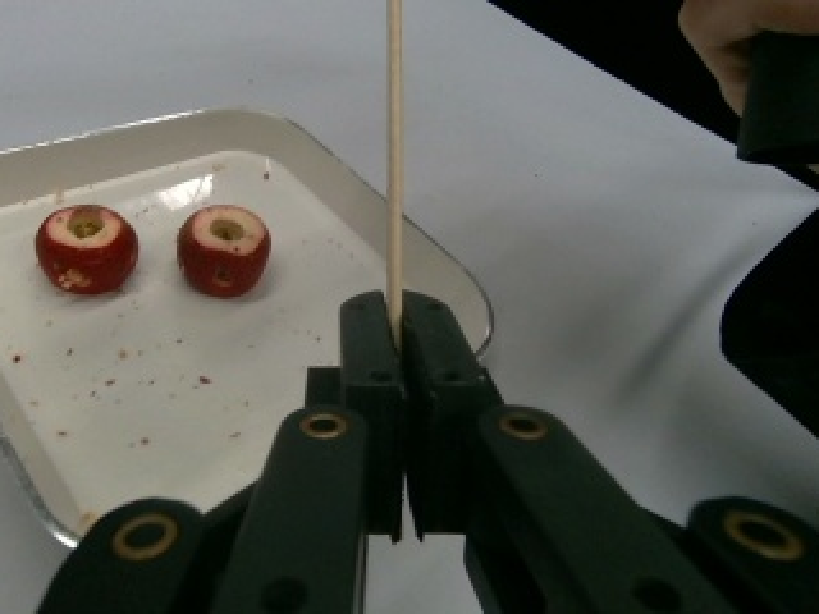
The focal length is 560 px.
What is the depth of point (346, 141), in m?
0.28
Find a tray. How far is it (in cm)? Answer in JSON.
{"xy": [139, 382], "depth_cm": 15.9}
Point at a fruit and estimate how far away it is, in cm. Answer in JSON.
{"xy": [226, 239], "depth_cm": 19.1}
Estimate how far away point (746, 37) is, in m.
0.12
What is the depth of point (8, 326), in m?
0.16
